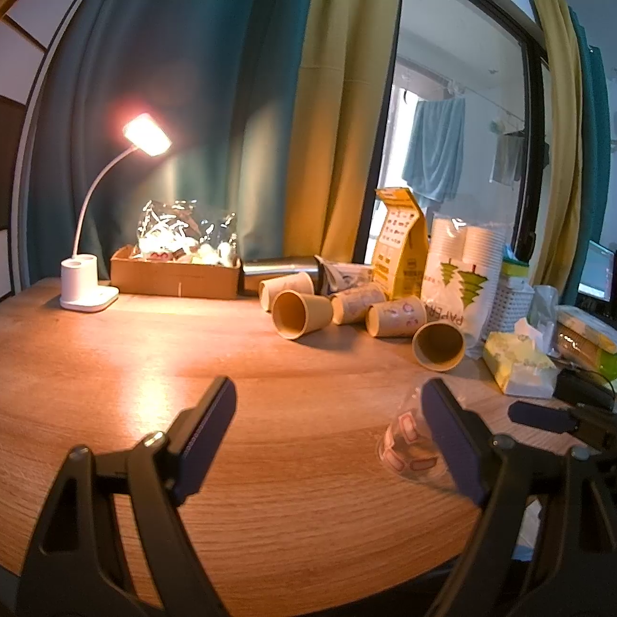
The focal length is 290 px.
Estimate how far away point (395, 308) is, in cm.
46.6
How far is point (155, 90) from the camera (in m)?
0.397
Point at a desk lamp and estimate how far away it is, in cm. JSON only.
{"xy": [81, 292], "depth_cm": 35.9}
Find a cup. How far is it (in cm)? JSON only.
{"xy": [308, 309], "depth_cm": 40.5}
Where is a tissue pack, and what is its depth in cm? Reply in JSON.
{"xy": [522, 371], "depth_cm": 32.7}
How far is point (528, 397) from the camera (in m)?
0.330
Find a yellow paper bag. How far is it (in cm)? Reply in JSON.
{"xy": [400, 249], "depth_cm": 54.5}
